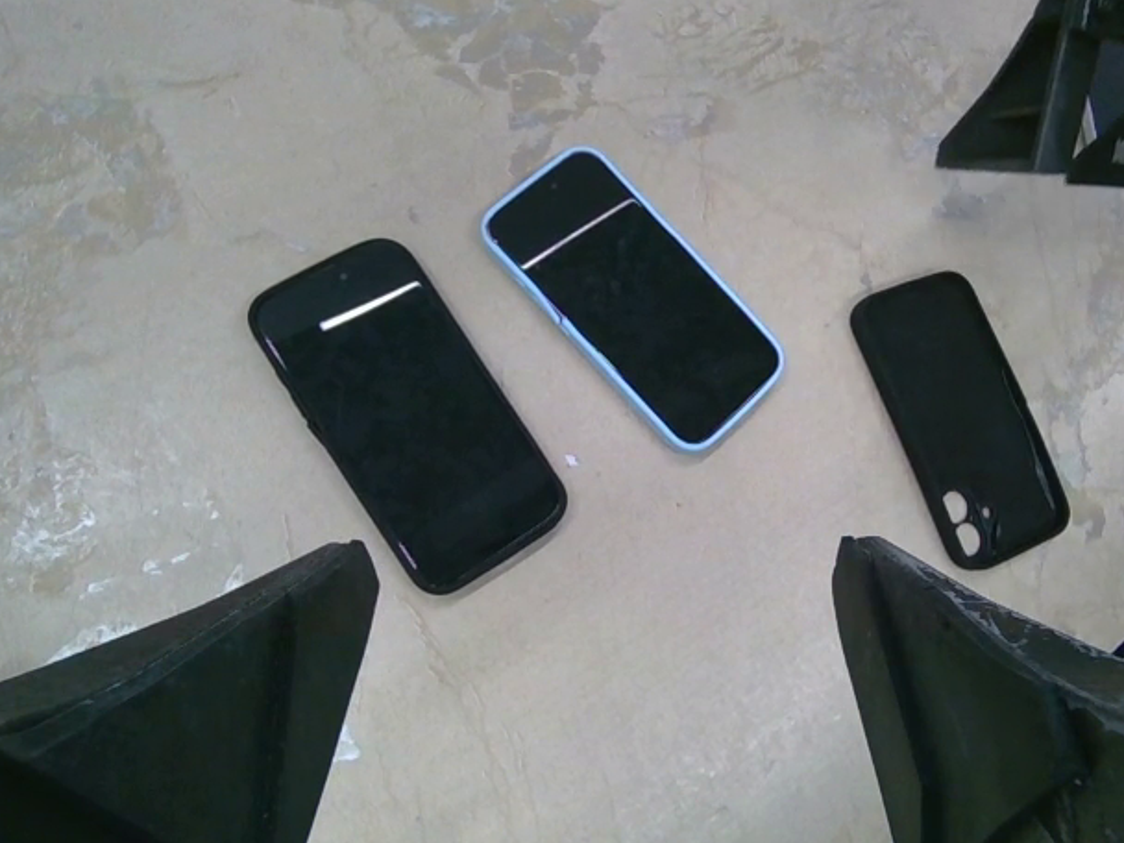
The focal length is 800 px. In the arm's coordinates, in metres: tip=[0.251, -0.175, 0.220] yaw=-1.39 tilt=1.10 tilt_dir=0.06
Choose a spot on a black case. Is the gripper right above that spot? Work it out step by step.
Black case: at (949, 387)
Where the gripper would land: (518, 599)
Error right in the picture ~ 0.220 m
Error up in the picture ~ 0.111 m
Picture right, in the arm's axes = (cos(yaw), sin(yaw)) = (cos(-1.39), sin(-1.39)) = (0.180, -0.984)
Picture up, in the arm's axes = (-sin(yaw), cos(yaw)) = (0.984, 0.180)
Move = error right * picture right + error up * picture up = 0.220 * (0.180, -0.984) + 0.111 * (0.984, 0.180) = (0.149, -0.197) m
Goal = tip + move = (0.251, -0.175) + (0.149, -0.197) = (0.400, -0.372) m
Length of the move = sqrt(0.149**2 + (-0.197)**2) = 0.247 m
Lined up (within 0.02 m)? 0.247 >= 0.02, so no
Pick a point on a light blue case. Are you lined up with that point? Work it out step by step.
Light blue case: at (513, 267)
Where the gripper would land: (518, 599)
Error right in the picture ~ -0.011 m
Error up in the picture ~ 0.148 m
Picture right, in the arm's axes = (cos(yaw), sin(yaw)) = (cos(-1.39), sin(-1.39)) = (0.180, -0.984)
Picture up, in the arm's axes = (-sin(yaw), cos(yaw)) = (0.984, 0.180)
Move = error right * picture right + error up * picture up = -0.011 * (0.180, -0.984) + 0.148 * (0.984, 0.180) = (0.144, 0.037) m
Goal = tip + move = (0.251, -0.175) + (0.144, 0.037) = (0.395, -0.138) m
Length of the move = sqrt(0.144**2 + 0.037**2) = 0.149 m
Lined up (within 0.02 m)? 0.149 >= 0.02, so no
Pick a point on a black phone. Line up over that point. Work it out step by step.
Black phone: at (415, 424)
Where the gripper would land: (518, 599)
Error right in the picture ~ -0.048 m
Error up in the picture ~ 0.072 m
Picture right, in the arm's axes = (cos(yaw), sin(yaw)) = (cos(-1.39), sin(-1.39)) = (0.180, -0.984)
Picture up, in the arm's axes = (-sin(yaw), cos(yaw)) = (0.984, 0.180)
Move = error right * picture right + error up * picture up = -0.048 * (0.180, -0.984) + 0.072 * (0.984, 0.180) = (0.062, 0.060) m
Goal = tip + move = (0.251, -0.175) + (0.062, 0.060) = (0.313, -0.115) m
Length of the move = sqrt(0.062**2 + 0.060**2) = 0.086 m
Lined up before the move (within 0.02 m)? 0.086 >= 0.02, so no
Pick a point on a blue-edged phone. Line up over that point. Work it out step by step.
Blue-edged phone: at (622, 283)
Where the gripper would land: (518, 599)
Error right in the picture ~ 0.041 m
Error up in the picture ~ 0.146 m
Picture right, in the arm's axes = (cos(yaw), sin(yaw)) = (cos(-1.39), sin(-1.39)) = (0.180, -0.984)
Picture up, in the arm's axes = (-sin(yaw), cos(yaw)) = (0.984, 0.180)
Move = error right * picture right + error up * picture up = 0.041 * (0.180, -0.984) + 0.146 * (0.984, 0.180) = (0.151, -0.014) m
Goal = tip + move = (0.251, -0.175) + (0.151, -0.014) = (0.402, -0.189) m
Length of the move = sqrt(0.151**2 + (-0.014)**2) = 0.152 m
Lined up before the move (within 0.02 m)? 0.152 >= 0.02, so no
